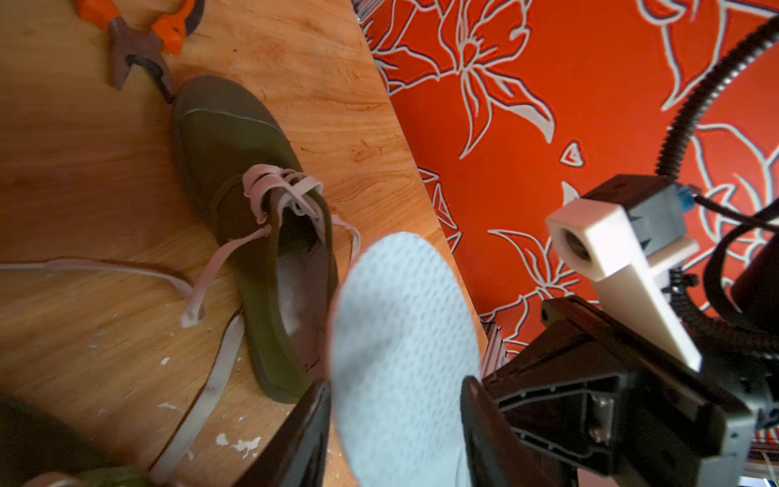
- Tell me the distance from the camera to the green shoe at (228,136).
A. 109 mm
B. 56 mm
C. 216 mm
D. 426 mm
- C
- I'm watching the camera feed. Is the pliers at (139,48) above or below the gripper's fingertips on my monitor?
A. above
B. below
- A
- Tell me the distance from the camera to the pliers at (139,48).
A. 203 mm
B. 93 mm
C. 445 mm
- A
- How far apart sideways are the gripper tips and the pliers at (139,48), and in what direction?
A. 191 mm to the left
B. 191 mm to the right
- A
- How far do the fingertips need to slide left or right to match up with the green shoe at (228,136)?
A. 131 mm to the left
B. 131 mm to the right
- A
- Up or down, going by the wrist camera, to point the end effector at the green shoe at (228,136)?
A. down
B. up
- B
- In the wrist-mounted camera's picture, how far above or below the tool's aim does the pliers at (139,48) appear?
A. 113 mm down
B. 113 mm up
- B
